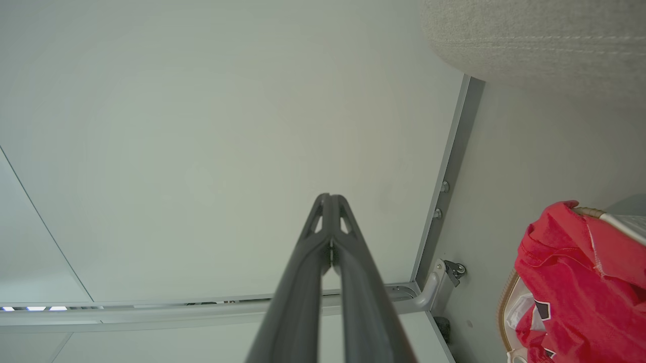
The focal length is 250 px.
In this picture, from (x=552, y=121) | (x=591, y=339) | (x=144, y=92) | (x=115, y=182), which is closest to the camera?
(x=591, y=339)

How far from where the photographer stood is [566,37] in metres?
0.146

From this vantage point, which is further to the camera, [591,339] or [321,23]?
[321,23]

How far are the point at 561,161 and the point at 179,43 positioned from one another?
805 mm

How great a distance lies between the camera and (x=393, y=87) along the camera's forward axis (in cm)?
61.5

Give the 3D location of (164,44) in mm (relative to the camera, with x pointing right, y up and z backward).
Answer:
(-337, 295, -518)

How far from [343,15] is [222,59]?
0.284m

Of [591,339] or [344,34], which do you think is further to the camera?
[344,34]

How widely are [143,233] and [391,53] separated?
0.840 metres

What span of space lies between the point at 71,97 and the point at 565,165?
1.037 meters

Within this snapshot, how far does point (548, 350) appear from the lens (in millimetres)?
347

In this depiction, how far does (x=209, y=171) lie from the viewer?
66.0 centimetres

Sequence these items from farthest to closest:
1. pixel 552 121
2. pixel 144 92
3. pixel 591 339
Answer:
pixel 144 92
pixel 552 121
pixel 591 339

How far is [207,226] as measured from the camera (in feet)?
2.409

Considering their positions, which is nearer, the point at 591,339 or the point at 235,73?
the point at 591,339

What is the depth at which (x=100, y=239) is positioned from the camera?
2.324 feet

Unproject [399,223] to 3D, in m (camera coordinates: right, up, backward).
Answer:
(0.258, -0.139, -0.818)

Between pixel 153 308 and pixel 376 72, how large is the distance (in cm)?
100.7

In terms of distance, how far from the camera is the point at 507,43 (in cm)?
19.4

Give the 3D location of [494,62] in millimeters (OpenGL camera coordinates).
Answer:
(163, 113, -228)

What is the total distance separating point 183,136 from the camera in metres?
0.609

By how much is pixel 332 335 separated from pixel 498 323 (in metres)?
0.475

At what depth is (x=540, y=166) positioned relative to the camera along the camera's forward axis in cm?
49.5
